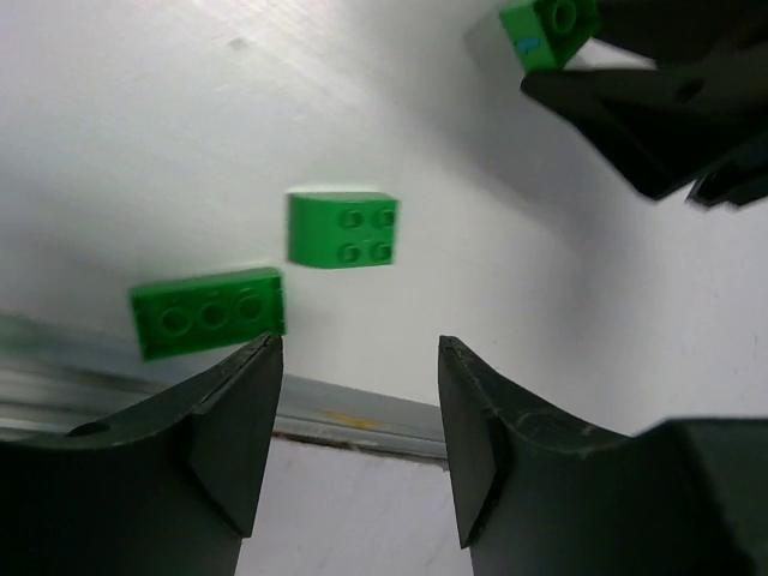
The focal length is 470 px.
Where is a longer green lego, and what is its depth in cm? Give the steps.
Pixel: (208, 312)
Endpoints: (136, 324), (282, 296)
Size in the image = sqrt((282 - 136)**2 + (324 - 296)**2) = 149 px
Physical size ~ 6.2 cm
Depth = focal length * physical size / size in the image = 470 * 6.2 / 149 = 19.6 cm
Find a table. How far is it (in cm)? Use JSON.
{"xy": [348, 414], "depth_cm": 27.9}
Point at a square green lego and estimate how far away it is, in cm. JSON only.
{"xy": [342, 229], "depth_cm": 21.0}
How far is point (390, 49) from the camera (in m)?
0.208
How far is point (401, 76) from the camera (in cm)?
21.4
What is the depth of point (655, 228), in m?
0.331
